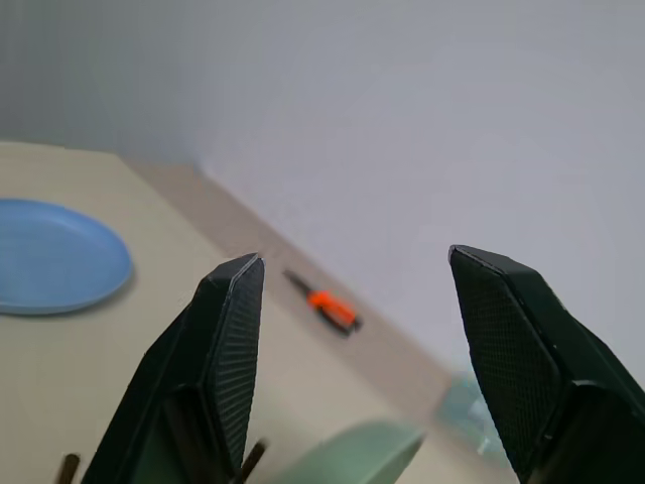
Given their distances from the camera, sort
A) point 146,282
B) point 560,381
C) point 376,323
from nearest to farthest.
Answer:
point 560,381
point 146,282
point 376,323

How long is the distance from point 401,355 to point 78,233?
488mm

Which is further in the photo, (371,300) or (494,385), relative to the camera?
(371,300)

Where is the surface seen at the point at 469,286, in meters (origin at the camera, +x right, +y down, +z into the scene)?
(0.035, 0.010, 0.091)

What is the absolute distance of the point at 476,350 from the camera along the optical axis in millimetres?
88

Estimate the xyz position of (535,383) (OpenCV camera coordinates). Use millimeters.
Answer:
(36, 23, 64)

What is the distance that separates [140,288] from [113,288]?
4.5cm

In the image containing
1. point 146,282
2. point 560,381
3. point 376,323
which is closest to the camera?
point 560,381

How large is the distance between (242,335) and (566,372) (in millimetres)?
55

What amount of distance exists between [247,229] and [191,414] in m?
0.76

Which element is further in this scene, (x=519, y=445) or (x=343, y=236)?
(x=343, y=236)

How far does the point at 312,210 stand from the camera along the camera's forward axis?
0.75m

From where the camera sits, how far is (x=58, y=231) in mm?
473

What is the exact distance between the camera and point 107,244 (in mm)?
487

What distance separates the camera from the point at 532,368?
6.5cm

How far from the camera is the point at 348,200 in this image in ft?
2.35

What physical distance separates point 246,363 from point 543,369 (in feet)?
0.17

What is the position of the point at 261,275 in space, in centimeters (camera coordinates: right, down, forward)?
(-1.4, 0.8, 9.9)

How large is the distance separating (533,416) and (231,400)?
2.02 inches

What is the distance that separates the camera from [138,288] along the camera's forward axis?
46.8 cm

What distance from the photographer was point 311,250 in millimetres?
757

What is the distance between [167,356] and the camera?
0.212 feet

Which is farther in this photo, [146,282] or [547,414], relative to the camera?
[146,282]
